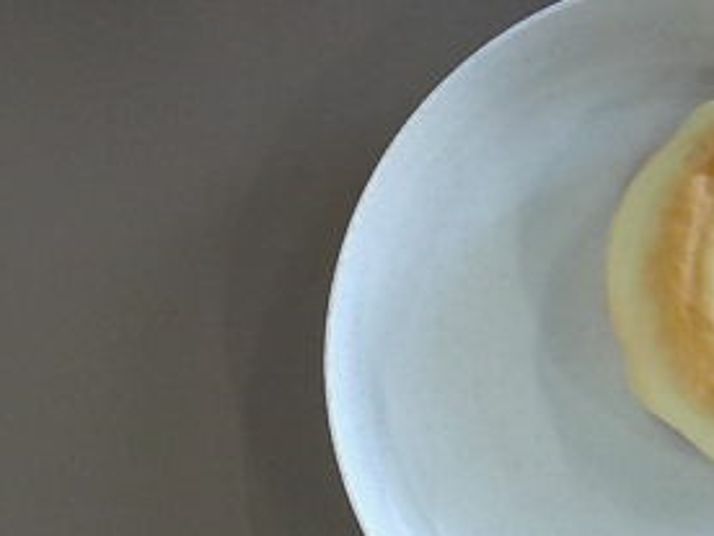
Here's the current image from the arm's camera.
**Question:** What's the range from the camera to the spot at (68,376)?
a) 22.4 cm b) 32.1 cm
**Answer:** b

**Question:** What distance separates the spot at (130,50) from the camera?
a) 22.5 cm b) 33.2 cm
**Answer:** b

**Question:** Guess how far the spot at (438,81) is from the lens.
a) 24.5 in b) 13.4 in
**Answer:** b

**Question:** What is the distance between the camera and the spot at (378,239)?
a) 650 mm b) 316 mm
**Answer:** b

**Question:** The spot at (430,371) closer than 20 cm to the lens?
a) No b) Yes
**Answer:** a

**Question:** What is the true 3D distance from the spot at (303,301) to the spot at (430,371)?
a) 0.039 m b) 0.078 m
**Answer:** a

